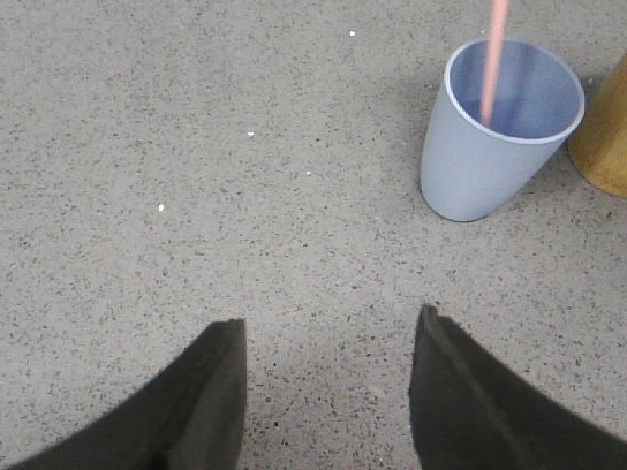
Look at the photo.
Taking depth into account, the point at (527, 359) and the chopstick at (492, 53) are 0.18 metres apart.
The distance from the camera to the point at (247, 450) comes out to 0.31 metres.
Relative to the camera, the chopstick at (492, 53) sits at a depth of 0.31 metres.
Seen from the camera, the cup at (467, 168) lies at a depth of 0.32 metres.
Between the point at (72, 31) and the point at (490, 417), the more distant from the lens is the point at (72, 31).
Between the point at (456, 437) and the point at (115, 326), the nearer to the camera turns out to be the point at (456, 437).
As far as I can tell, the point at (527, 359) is 0.34 metres from the camera.
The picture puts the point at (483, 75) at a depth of 0.34 metres.
